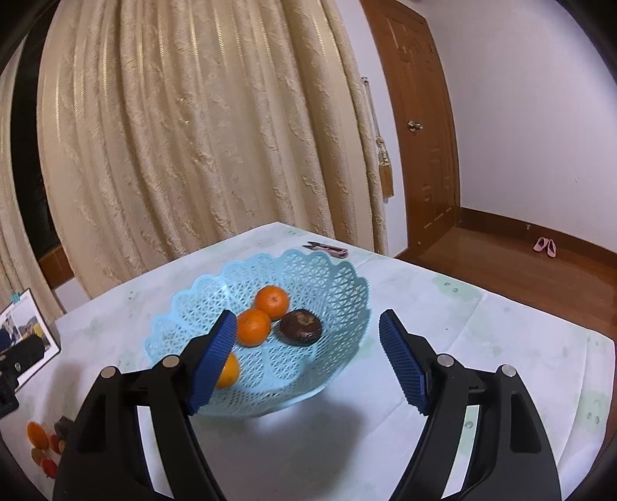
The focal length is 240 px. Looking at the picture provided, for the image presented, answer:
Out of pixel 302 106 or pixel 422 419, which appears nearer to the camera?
pixel 422 419

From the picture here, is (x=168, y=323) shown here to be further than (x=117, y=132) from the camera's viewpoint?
No

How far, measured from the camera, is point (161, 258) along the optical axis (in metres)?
0.676

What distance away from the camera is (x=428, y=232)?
1.659 m

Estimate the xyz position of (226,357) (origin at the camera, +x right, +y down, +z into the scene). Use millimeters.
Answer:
(-36, 47, 96)

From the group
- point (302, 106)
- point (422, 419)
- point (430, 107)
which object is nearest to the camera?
point (422, 419)

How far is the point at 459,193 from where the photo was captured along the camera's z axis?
189.7 cm

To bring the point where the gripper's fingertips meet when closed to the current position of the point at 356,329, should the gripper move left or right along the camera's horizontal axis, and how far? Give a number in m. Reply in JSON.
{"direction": "right", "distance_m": 0.039}

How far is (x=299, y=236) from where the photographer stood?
0.476 meters

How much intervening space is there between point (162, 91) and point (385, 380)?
2.828 ft

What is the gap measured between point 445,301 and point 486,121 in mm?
2157

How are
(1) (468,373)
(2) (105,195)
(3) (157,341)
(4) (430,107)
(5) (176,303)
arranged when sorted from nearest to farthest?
1. (1) (468,373)
2. (3) (157,341)
3. (5) (176,303)
4. (2) (105,195)
5. (4) (430,107)

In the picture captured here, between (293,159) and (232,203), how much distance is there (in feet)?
0.858

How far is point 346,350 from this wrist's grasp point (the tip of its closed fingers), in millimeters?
63

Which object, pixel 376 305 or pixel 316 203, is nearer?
pixel 376 305

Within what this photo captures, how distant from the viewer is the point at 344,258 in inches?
14.03

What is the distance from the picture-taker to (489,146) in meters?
1.441

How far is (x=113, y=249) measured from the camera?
52.7 centimetres

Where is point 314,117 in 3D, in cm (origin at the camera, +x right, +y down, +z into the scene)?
(3.3, -51.3, 79.4)

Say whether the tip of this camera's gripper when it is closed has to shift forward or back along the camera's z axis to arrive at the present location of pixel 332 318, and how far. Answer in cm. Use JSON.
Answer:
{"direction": "forward", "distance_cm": 9.5}

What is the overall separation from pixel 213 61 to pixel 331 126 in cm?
50.3

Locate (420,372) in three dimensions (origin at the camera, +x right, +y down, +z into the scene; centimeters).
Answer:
(3.9, 4.0, 6.6)

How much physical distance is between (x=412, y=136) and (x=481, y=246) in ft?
3.566

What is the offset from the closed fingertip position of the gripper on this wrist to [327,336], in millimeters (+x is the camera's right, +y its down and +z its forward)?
(20, 41, 82)

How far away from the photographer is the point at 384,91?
1071 mm

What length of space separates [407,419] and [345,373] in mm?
67

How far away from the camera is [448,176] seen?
169.2cm
